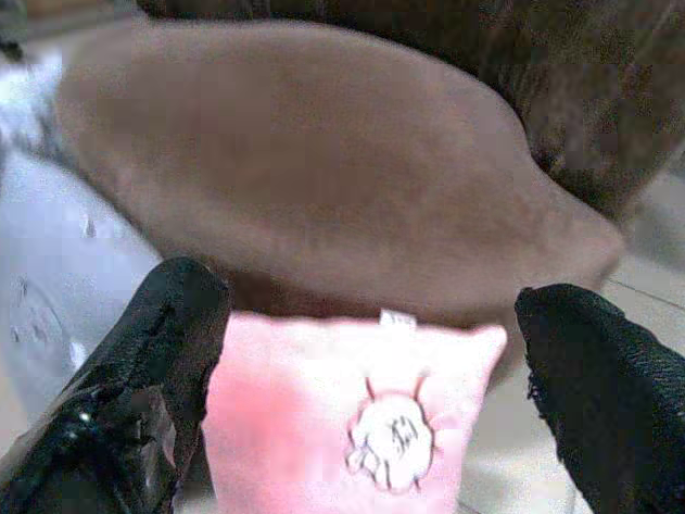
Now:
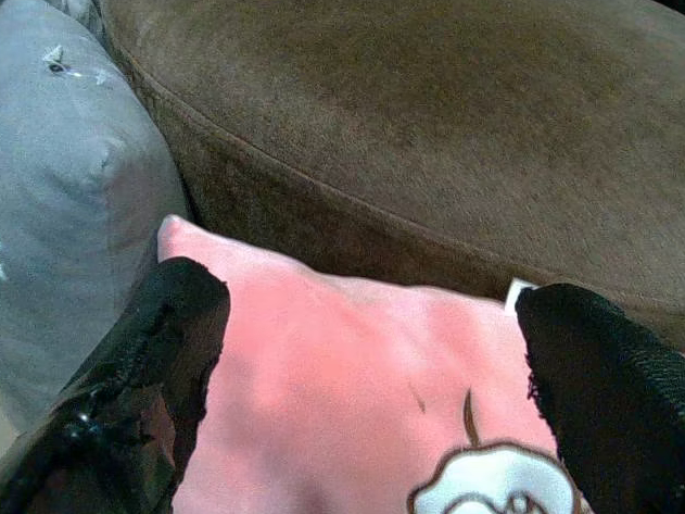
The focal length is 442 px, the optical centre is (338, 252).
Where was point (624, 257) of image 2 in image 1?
[436, 286]
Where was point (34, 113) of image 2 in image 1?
[95, 271]
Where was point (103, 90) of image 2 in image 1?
[121, 238]
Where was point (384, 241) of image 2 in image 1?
[313, 300]
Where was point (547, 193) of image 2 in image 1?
[393, 261]
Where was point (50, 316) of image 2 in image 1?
hidden
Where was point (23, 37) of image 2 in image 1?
[49, 206]
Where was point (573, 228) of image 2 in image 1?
[409, 277]
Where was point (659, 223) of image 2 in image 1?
[451, 265]
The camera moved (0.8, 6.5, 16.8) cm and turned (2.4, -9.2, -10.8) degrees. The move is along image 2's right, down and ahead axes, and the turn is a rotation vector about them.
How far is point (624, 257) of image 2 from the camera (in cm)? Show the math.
In image 1: (436, 286)
Lens distortion: small
Corrected for the turn = (436, 286) rotated by (-2.4, 9.2, 10.8) degrees = (504, 332)
Parallax in x = 504 - 624 = -120 px
Pixels from centre = 504 - 338 = 166 px
Depth = (focal length × move right - pixels from centre × move ahead) / parallax = (442 × 0.8 - 166 × 16.8) / (-120) = (353.6 - 2788.8) / (-120) = -2435.2 / (-120) = 20.3 cm
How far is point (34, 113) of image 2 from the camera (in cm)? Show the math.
In image 1: (95, 271)
Lens distortion: small
Corrected for the turn = (95, 271) rotated by (-2.4, 9.2, 10.8) degrees = (179, 251)
Parallax in x = 179 - 34 = 145 px
Pixels from centre = 179 - 338 = -159 px
Depth = (focal length × move right - pixels from centre × move ahead) / parallax = (442 × 0.8 - (-159) × 16.8) / 145 = (353.6 - (-2671.2)) / 145 = 3024.8 / 145 = 20.9 cm
